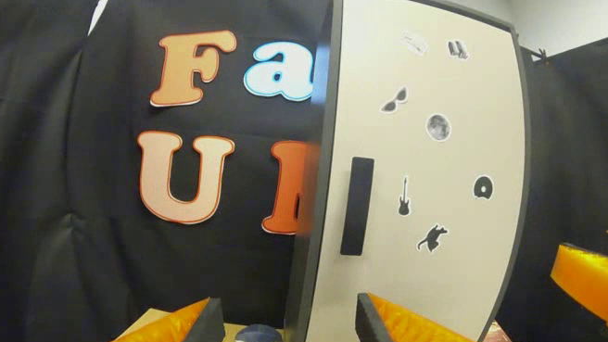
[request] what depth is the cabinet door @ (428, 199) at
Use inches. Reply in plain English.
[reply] 16.3 inches.
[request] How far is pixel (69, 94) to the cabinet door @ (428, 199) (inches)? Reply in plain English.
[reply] 45.7 inches or so.
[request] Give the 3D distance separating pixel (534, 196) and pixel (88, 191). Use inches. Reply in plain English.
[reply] Approximately 69.8 inches.
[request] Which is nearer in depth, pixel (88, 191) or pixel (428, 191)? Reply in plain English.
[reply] Pixel (428, 191), it seems.
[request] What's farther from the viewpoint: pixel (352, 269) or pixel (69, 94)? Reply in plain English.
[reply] Pixel (69, 94) is the farther one.
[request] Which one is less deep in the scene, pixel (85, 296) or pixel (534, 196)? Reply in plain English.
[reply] It looks like pixel (85, 296) is nearer.
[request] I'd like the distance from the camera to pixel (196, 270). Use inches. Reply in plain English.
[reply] It's about 34.4 inches away.
